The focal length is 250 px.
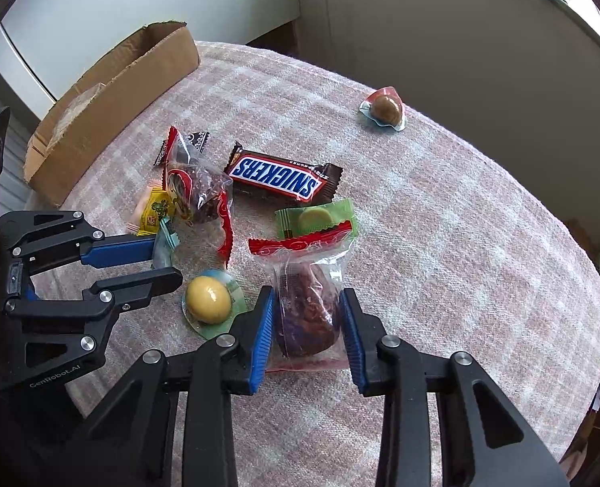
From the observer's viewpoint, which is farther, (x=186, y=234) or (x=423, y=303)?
(x=186, y=234)

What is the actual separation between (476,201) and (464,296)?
0.07 m

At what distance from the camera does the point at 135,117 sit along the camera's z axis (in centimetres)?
21.3

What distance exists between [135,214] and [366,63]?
0.62m

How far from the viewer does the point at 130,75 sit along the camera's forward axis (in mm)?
163

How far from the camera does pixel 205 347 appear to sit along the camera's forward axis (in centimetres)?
7.5

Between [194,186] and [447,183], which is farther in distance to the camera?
[447,183]

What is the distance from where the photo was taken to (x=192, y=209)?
126 mm

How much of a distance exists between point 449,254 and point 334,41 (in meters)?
0.64

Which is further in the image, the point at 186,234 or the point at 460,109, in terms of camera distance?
the point at 460,109

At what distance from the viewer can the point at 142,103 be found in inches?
8.07

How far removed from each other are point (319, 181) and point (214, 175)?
6.3cm

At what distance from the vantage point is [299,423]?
11.7 cm

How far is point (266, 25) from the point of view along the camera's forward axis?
1.456ft

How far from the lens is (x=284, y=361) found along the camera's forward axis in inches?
4.34

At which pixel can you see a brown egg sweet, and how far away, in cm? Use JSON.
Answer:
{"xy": [385, 107], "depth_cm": 16.2}

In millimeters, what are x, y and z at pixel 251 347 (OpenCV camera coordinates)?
(-17, 36, 79)

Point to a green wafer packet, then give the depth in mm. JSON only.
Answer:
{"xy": [317, 219], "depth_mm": 141}

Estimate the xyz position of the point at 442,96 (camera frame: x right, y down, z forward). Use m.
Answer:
(0.336, -0.343, 0.433)

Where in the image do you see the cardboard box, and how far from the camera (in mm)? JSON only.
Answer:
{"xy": [115, 99], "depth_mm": 168}
